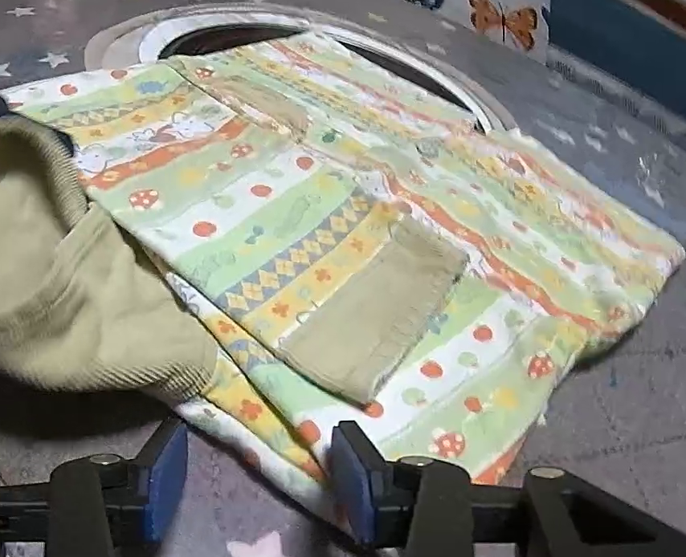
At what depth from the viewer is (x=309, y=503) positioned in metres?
0.17

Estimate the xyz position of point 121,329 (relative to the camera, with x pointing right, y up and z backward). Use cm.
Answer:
(-6.3, -1.5, -16.2)

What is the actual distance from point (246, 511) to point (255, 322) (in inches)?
2.51

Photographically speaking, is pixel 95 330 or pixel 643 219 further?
pixel 643 219

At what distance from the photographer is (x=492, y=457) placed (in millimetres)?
193

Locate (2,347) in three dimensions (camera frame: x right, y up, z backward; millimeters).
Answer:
(-88, -18, -136)

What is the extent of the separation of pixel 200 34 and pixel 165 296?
0.32 meters

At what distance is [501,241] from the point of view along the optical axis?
30.7 centimetres

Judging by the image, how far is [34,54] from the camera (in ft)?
1.09

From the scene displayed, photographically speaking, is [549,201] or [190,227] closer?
[190,227]

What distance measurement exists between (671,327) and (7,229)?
330 mm

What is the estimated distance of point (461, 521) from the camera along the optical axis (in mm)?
78

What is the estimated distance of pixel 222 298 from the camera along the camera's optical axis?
20.1cm

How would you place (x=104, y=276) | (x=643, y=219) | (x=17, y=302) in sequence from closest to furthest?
(x=17, y=302)
(x=104, y=276)
(x=643, y=219)

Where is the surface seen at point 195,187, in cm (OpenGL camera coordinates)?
(-6.1, 3.8, -24.1)

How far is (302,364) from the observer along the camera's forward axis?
0.19 meters

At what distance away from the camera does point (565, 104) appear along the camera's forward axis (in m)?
0.55

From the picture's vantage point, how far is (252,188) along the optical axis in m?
0.25

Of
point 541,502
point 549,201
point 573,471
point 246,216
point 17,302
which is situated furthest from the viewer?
point 549,201

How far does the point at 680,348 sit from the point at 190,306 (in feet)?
0.87

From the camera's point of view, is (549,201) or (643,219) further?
(643,219)

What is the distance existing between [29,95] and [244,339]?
0.19 m

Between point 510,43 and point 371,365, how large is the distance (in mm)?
1628
